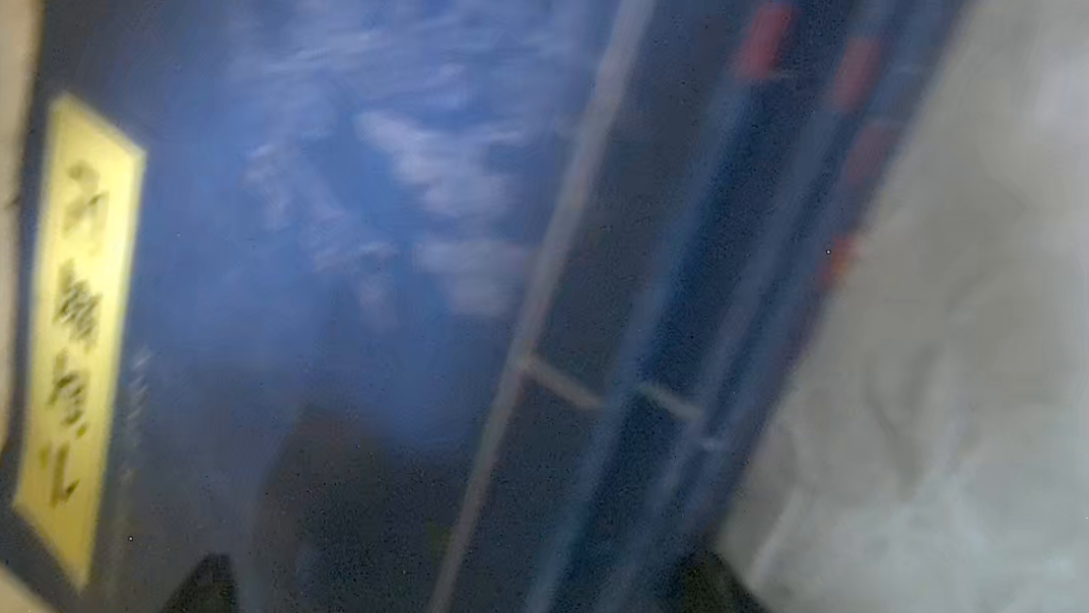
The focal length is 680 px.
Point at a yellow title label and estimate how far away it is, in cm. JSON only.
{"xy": [94, 163], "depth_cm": 13.3}
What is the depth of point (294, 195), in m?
0.100
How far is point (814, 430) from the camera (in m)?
0.096
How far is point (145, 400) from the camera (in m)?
0.131
